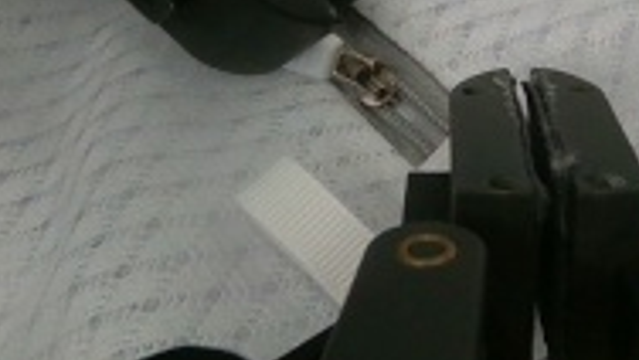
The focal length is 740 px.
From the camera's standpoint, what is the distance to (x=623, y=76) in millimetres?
97

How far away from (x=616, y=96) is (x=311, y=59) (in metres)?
0.053

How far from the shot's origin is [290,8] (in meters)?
0.107

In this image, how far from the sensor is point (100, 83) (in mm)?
145

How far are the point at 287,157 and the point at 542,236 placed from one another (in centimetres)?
5.6

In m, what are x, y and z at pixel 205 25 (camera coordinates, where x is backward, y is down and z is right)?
(-0.114, -0.023, -0.016)

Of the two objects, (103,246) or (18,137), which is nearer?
(103,246)

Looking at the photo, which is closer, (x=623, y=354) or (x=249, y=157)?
(x=623, y=354)

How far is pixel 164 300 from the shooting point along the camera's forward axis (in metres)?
0.109

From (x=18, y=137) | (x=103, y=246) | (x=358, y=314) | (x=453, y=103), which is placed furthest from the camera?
(x=18, y=137)

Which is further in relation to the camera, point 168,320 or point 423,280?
point 168,320

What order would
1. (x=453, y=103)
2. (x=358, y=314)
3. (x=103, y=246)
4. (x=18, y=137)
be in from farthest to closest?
(x=18, y=137), (x=103, y=246), (x=453, y=103), (x=358, y=314)

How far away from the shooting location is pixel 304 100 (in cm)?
12.8

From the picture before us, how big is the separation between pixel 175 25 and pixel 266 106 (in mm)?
21

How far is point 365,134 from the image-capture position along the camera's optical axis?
0.115 meters

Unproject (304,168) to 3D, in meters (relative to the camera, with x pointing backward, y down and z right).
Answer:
(-0.110, -0.002, -0.002)

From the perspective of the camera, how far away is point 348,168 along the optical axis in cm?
11.0

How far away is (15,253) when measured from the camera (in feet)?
0.453

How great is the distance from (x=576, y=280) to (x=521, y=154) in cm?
1.5

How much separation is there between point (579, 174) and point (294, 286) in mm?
46

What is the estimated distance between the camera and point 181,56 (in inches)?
5.50

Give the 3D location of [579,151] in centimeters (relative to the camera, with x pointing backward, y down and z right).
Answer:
(-7.5, -0.3, 2.7)

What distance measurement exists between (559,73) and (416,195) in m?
0.027
